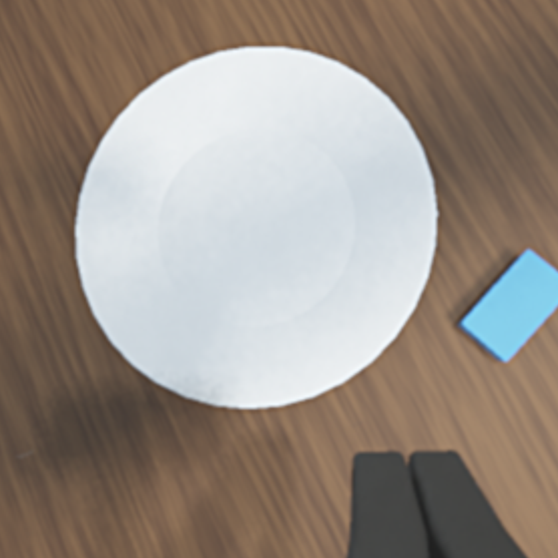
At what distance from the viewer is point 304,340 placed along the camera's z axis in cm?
31.7

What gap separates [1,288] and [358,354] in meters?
0.23

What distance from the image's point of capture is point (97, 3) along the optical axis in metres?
0.39

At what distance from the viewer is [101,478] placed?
33.9cm

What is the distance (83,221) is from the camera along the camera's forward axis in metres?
0.35

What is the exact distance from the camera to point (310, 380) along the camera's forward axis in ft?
1.01

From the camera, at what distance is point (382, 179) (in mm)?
320

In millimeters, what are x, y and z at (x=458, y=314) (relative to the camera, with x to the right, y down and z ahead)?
(102, 20, 312)

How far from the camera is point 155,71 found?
1.214 feet

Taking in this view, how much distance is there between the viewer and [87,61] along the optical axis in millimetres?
381

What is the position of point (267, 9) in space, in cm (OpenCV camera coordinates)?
(-0.6, -17.1, 36.1)
